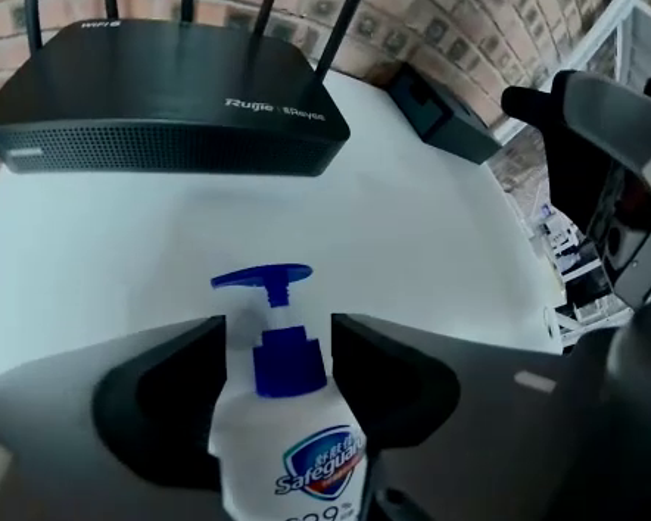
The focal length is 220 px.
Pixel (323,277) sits 5.7 in from the camera.
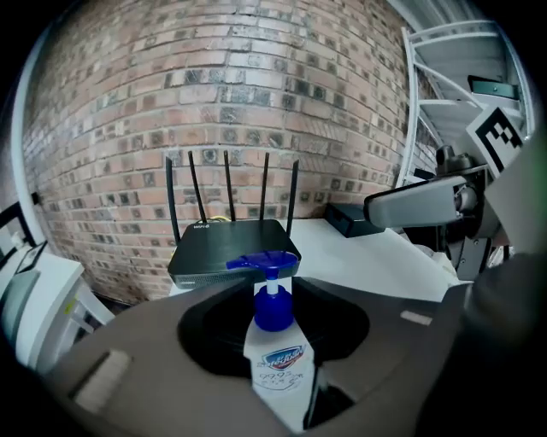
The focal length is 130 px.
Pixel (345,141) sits 15.6 in from the camera.
